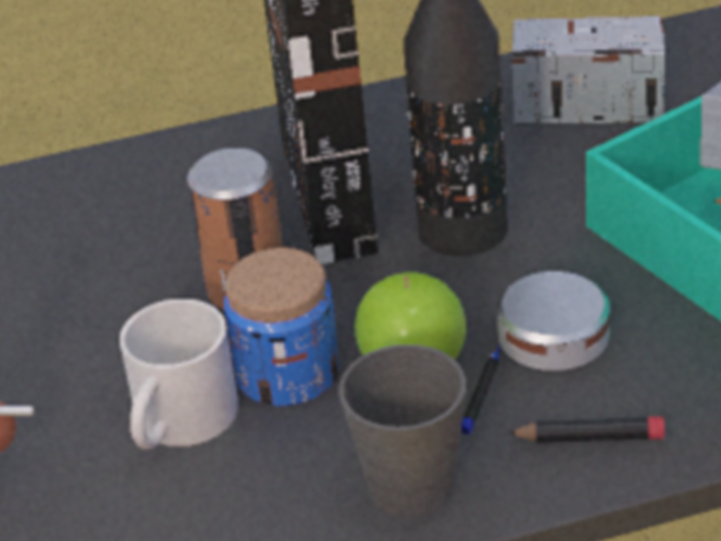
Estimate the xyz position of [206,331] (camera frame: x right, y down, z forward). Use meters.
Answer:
(-0.115, 0.046, 1.323)

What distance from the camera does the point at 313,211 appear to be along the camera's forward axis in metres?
1.424

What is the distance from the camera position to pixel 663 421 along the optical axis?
4.127 feet

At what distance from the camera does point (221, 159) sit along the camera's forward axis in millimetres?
1375

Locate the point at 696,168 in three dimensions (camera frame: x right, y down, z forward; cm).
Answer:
(28.8, -8.7, 150.6)

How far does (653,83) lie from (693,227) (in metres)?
0.255

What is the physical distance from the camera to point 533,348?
4.324ft

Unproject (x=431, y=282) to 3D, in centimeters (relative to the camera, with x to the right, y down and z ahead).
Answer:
(5.3, 0.9, 131.2)

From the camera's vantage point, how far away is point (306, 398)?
4.326 feet

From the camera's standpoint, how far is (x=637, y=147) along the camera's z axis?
1.447 metres

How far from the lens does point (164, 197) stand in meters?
1.554

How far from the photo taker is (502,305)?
1343mm

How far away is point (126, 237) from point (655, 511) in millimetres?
532

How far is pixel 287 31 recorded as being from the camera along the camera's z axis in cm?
132.5
